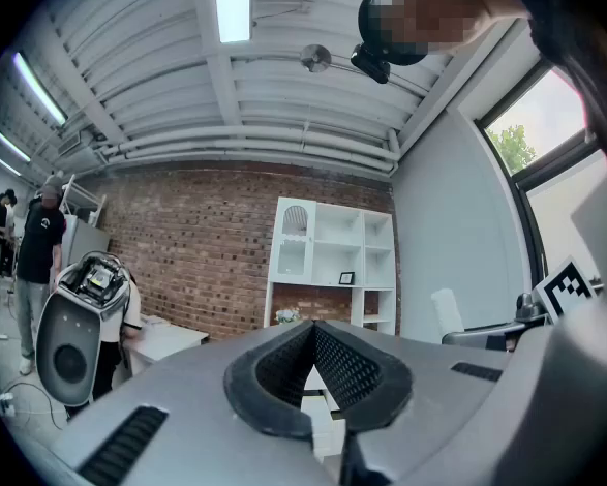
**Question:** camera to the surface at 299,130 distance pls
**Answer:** Roughly 124.6 centimeters from the viewpoint.

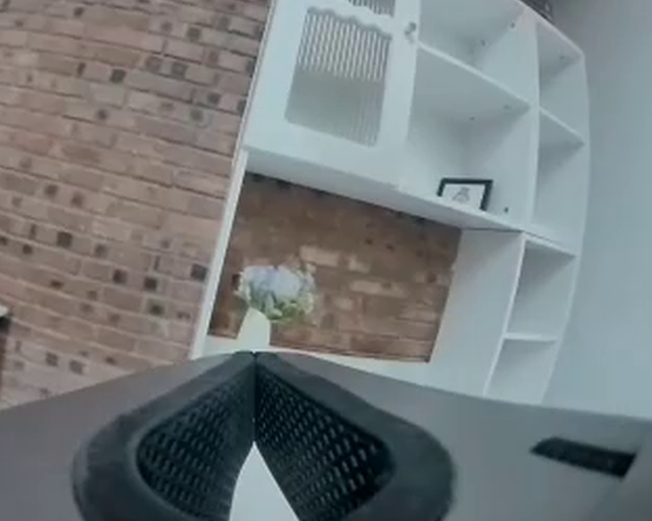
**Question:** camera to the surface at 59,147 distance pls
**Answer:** Roughly 59.1 centimeters from the viewpoint.

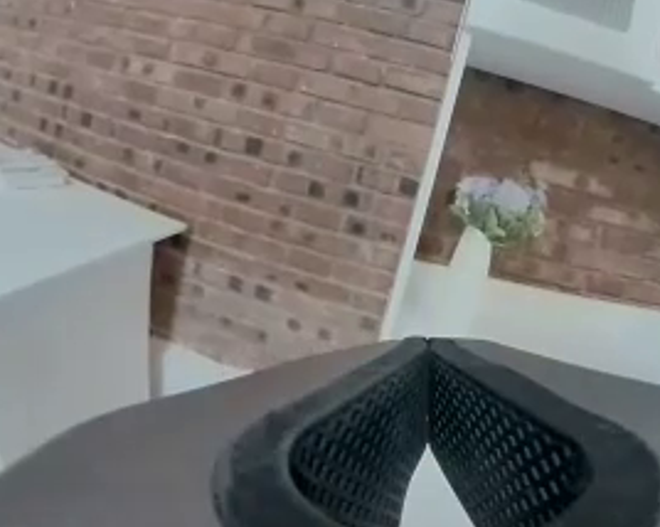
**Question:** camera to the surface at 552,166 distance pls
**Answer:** Roughly 70.6 centimeters from the viewpoint.

